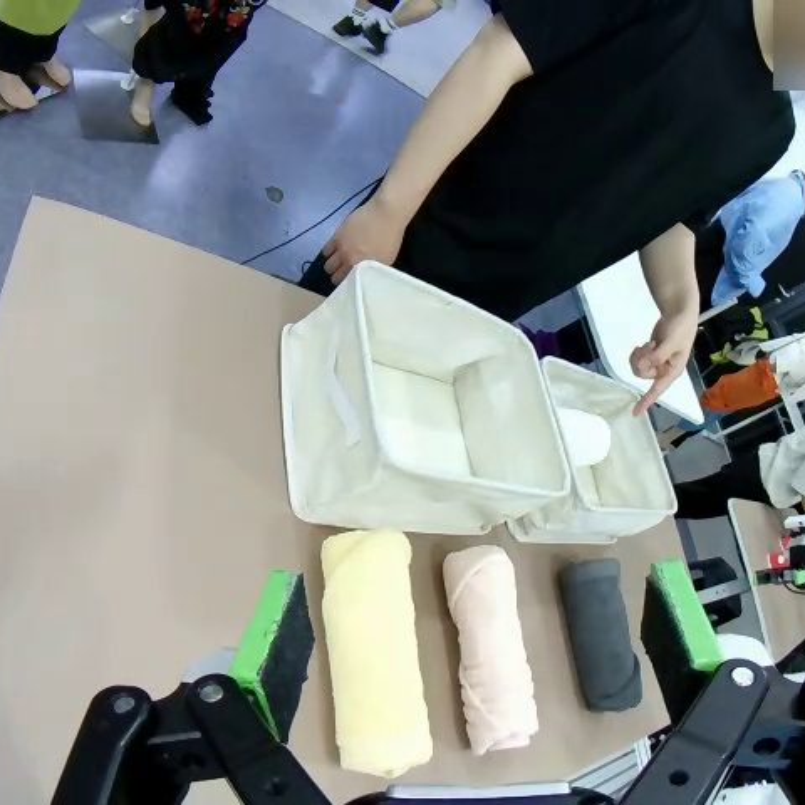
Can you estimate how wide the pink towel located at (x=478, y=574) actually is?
It measures about 6.1 cm.
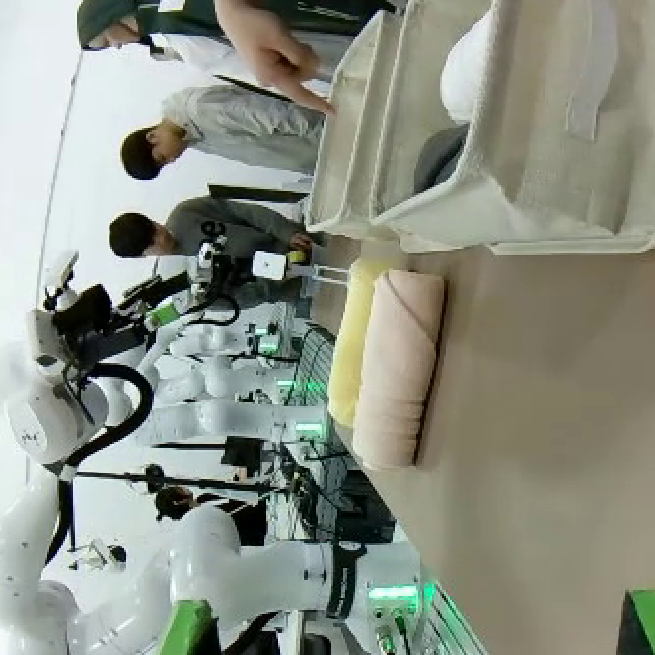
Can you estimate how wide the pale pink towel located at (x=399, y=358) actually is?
It measures about 7.3 cm.
